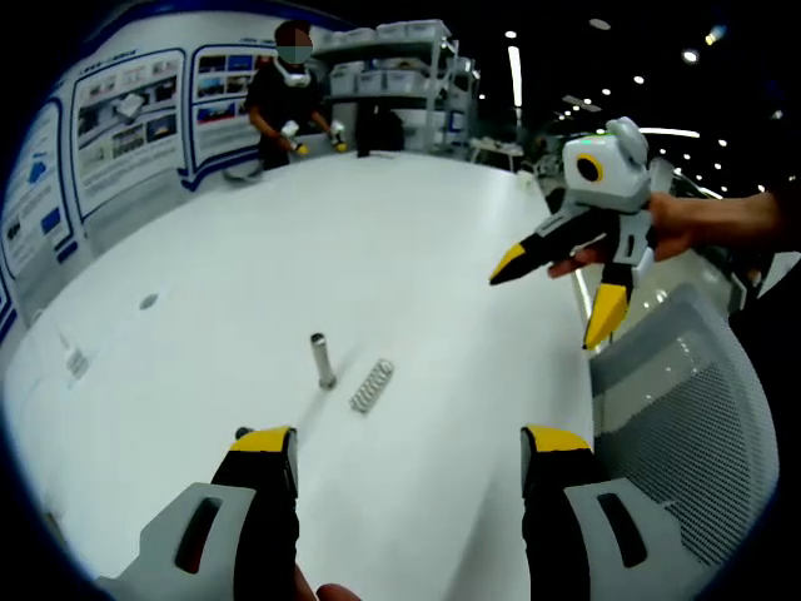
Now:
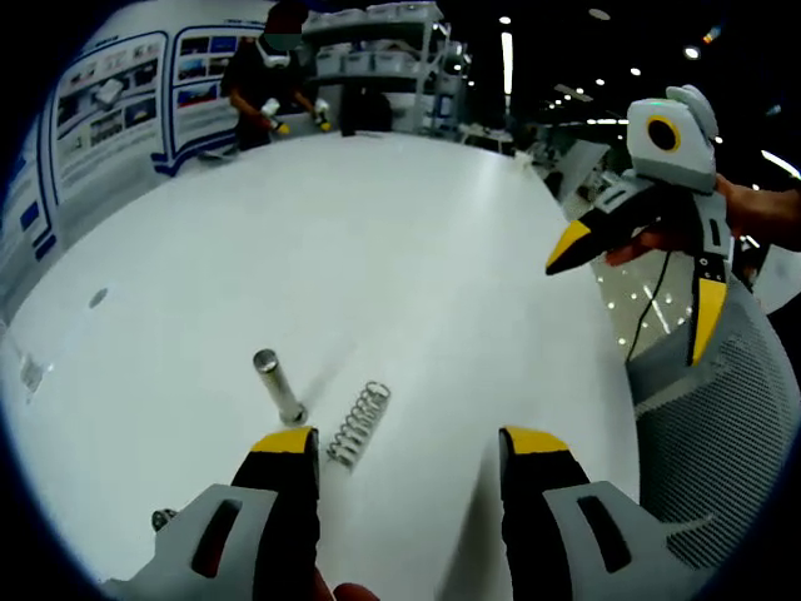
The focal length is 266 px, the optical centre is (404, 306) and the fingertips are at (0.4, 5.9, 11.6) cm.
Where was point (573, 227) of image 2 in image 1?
[513, 248]
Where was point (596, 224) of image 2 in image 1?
[532, 246]
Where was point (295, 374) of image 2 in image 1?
[329, 356]
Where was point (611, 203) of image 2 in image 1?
[548, 228]
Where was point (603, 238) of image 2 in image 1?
[539, 256]
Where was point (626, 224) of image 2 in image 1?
[562, 244]
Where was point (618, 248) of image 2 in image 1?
[558, 263]
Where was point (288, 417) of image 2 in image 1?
[324, 383]
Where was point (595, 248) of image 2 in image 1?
[531, 264]
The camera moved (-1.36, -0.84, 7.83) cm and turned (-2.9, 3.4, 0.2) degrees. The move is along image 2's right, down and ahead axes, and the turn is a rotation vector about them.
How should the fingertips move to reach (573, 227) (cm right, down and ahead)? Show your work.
Same point in image 1: (513, 248)
Lens distortion: too large to triangulate
Estimated depth ≈ 16.1 cm
Right of the camera ≈ 12.5 cm
Down from the camera ≈ -5.9 cm
From the fingertips = (right, down, depth) - fingertips = (12.5, -5.9, 16.1) - (0.4, 5.9, 11.6) = (12.1, -11.8, 4.5) cm
Between the fingers? no
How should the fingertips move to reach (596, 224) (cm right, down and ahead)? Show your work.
Same point in image 1: (532, 246)
Lens distortion: too large to triangulate
Estimated depth ≈ 14.8 cm
Right of the camera ≈ 13.8 cm
Down from the camera ≈ -5.9 cm
From the fingertips = (right, down, depth) - fingertips = (13.8, -5.9, 14.8) - (0.4, 5.9, 11.6) = (13.4, -11.8, 3.2) cm
Between the fingers? no
